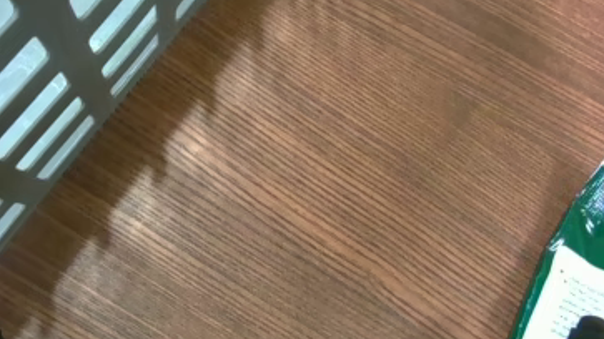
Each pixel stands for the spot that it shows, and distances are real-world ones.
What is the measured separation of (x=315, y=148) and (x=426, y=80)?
6.3 centimetres

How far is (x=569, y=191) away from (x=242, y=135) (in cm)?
15.2

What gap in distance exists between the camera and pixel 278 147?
0.24 m

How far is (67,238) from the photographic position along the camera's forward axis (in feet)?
0.72

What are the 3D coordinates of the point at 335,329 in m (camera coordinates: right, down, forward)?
(0.014, 0.066, 0.225)

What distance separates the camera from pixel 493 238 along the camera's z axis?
0.24 m

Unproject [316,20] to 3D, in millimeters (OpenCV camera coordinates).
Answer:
(7, -70, 252)

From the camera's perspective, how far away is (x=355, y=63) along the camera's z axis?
25.0 cm

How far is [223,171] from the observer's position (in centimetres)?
23.3

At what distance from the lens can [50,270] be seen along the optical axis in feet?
0.71

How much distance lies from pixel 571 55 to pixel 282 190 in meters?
0.16

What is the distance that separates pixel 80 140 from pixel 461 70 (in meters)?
0.17

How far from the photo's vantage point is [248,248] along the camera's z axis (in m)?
0.23

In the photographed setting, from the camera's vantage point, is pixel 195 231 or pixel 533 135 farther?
pixel 533 135

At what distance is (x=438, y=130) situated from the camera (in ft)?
0.81

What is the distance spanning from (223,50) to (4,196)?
114 millimetres

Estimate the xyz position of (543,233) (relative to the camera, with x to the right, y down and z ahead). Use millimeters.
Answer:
(108, 29, 243)

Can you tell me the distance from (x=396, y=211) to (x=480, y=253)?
1.61 inches

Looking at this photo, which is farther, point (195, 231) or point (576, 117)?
point (576, 117)

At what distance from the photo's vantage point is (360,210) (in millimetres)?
236
